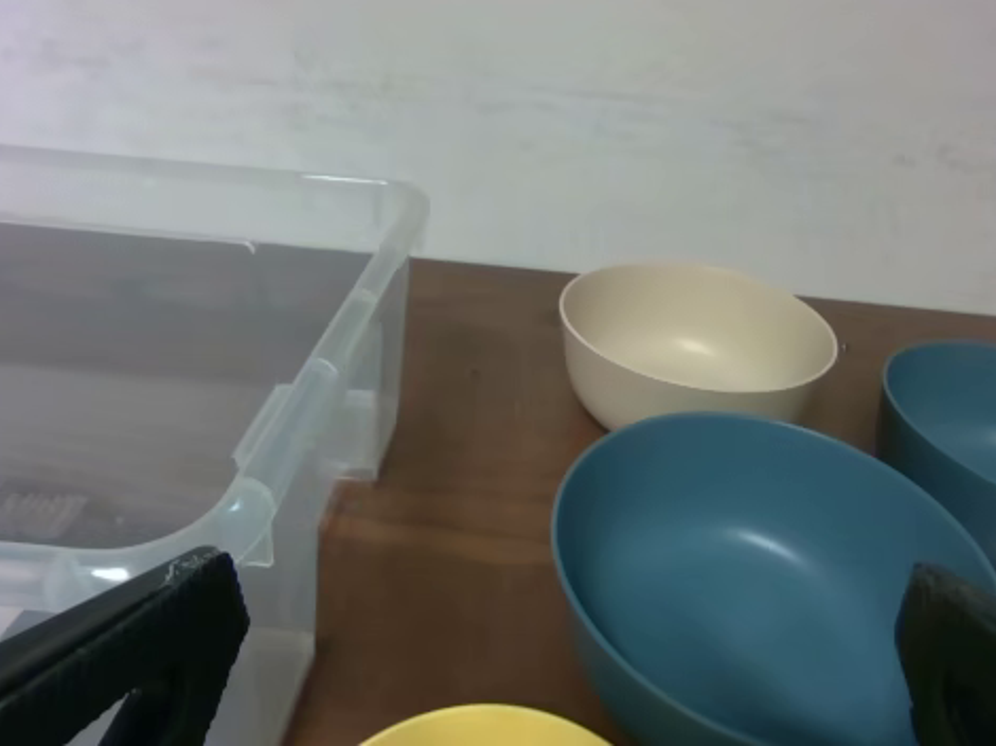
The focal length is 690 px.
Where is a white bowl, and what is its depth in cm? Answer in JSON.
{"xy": [689, 340], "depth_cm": 48.9}
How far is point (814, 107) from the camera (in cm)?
51.3
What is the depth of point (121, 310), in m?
0.399
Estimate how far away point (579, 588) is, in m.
0.283
